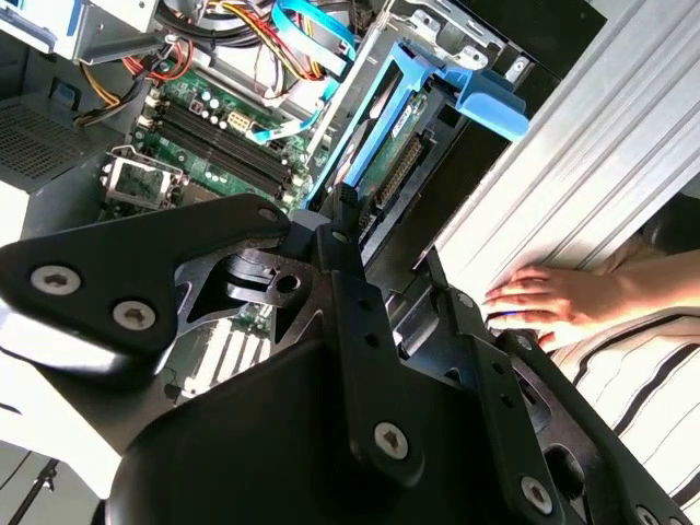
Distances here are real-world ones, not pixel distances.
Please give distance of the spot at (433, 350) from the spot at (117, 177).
15.8 inches.
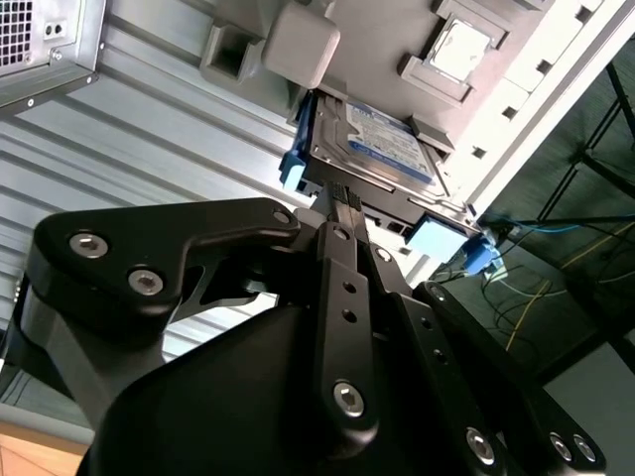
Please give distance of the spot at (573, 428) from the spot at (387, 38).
11.1 inches.
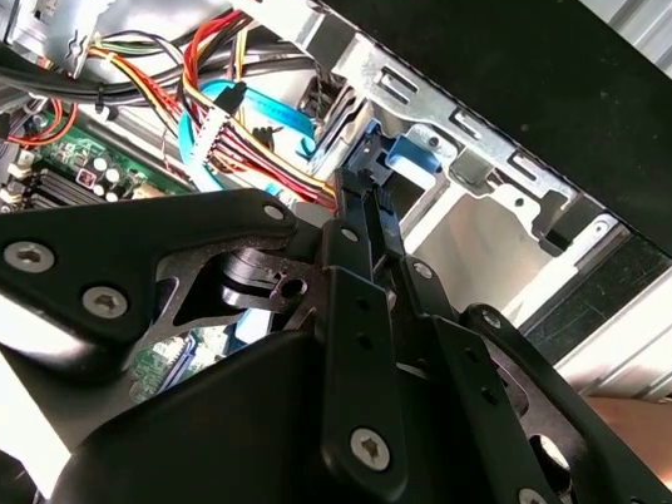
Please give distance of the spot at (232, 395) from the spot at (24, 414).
1.1 inches.
